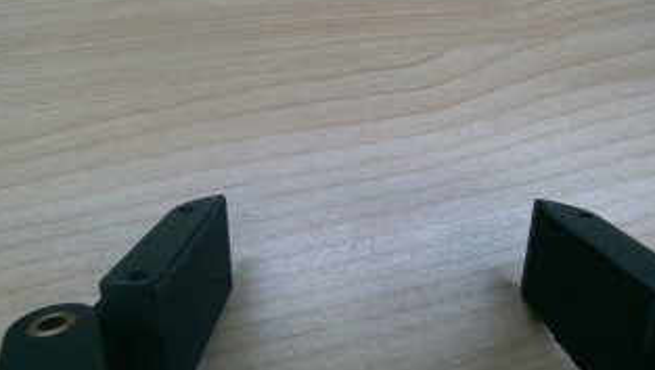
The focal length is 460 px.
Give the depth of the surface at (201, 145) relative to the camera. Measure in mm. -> Somewhere near 130 millimeters.
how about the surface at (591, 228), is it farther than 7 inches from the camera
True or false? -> False
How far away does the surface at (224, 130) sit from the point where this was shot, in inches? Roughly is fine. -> Roughly 5 inches.
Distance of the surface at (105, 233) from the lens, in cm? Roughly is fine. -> It's roughly 12 centimeters from the lens.
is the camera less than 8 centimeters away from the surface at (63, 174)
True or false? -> False
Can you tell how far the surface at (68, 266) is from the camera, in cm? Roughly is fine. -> About 11 centimeters.
